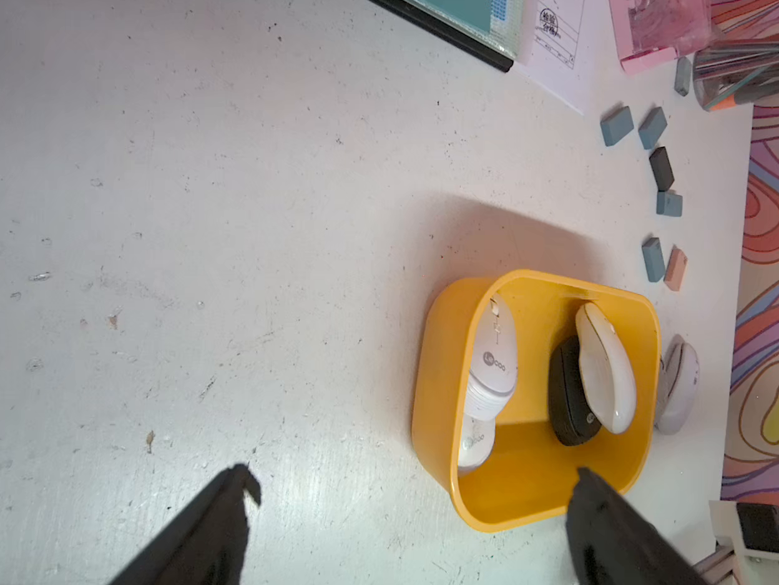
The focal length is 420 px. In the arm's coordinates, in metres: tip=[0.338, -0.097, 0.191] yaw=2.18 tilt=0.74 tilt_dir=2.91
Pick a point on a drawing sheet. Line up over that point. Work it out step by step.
Drawing sheet: at (568, 21)
Where the gripper would land: (233, 352)
Offset right in the image ≈ 0.300 m
Offset up in the image ≈ 0.260 m
Image right, in the arm's axes = (cos(yaw), sin(yaw)) = (cos(2.18), sin(2.18)) = (-0.572, 0.820)
Image up, in the arm's axes = (-sin(yaw), cos(yaw)) = (-0.820, -0.572)
Move = offset right × image right + offset up × image up = 0.300 × (-0.572, 0.820) + 0.260 × (-0.820, -0.572) = (-0.385, 0.097) m
Target = tip + move = (0.338, -0.097) + (-0.385, 0.097) = (-0.047, 0.000) m
Distance to move = √((-0.385)² + 0.097²) = 0.397 m
Already lined up (within 0.02 m)? 0.397 ≥ 0.02, so no
